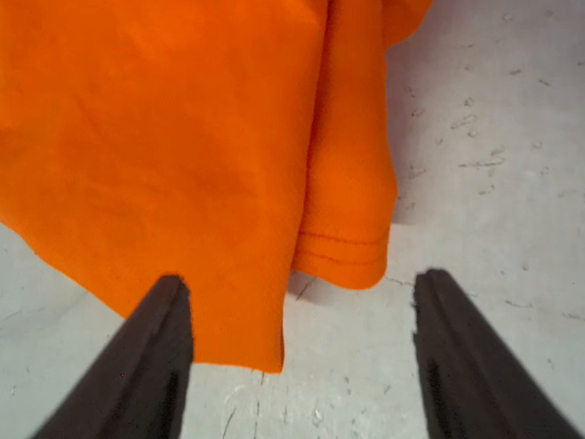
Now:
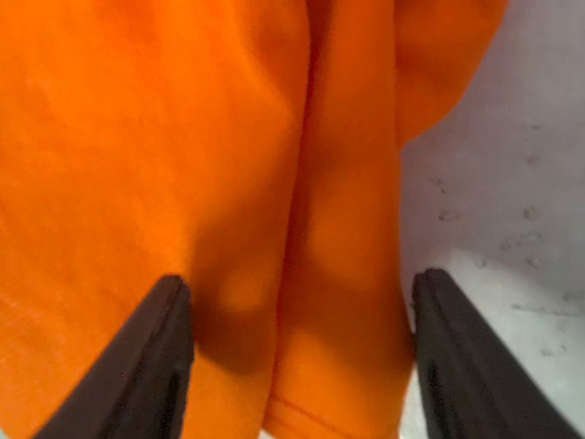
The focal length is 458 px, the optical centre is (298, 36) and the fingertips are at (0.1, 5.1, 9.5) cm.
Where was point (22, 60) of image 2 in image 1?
[114, 16]
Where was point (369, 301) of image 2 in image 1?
[367, 157]
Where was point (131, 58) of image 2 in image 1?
[202, 7]
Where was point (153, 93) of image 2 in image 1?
[217, 30]
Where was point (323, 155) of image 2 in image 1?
[338, 57]
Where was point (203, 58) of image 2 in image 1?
out of view
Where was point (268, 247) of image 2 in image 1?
[304, 114]
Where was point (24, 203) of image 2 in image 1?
[112, 120]
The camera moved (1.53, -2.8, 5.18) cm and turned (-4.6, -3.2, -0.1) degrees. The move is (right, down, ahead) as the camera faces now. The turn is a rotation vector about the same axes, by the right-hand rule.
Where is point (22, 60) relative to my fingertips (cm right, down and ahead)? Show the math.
In image 1: (114, 16)
Lens distortion: small
Without the rotation = (114, 16) rotated by (4.6, 3.2, 0.1) degrees = (142, -21)
Disparity in x = 142 - 22 = 120 px
Pixels from centre = 142 - 298 = -156 px
Depth = (focal length * move right - pixels from centre * move ahead) / disparity = (458 * 1.53 - (-156) * 5.18) / 120 = (700.74 - (-808.08)) / 120 = 1508.82 / 120 = 12.6 cm
Right of the camera = (x - centre x) * depth / focal length = (22 - 298) * 12.6 / 458 = -7.6 cm
Down from the camera = (y - centre y) * depth / focal length = (60 - 36) * 12.6 / 458 = 0.7 cm
From the fingertips = (right, down, depth) - fingertips = (-7.6, 0.7, 12.6) - (0.1, 5.1, 9.5) = (-7.7, -4.4, 3.1) cm
Is that point where the fingertips would close? no
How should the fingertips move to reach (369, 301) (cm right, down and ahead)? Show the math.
In image 1: (367, 157)
Lens distortion: small
Without the rotation = (367, 157) rotated by (4.6, 3.2, 0.1) degrees = (392, 120)
Disparity in y = 120 - 301 = -181 px
Pixels from centre = 120 - 36 = 84 px
Depth = (focal length * move down - pixels from centre * move ahead) / disparity = (458 * (-2.8) - 84 * 5.18) / (-181) = (-1282.4 - 435.12) / (-181) = -1717.52 / (-181) = 9.5 cm
Right of the camera: about 1.5 cm
Down from the camera: about 5.1 cm
From the fingertips = (right, down, depth) - fingertips = (1.5, 5.1, 9.5) - (0.1, 5.1, 9.5) = (1.4, 0.0, 0.0) cm
Is that point where the fingertips would close? yes
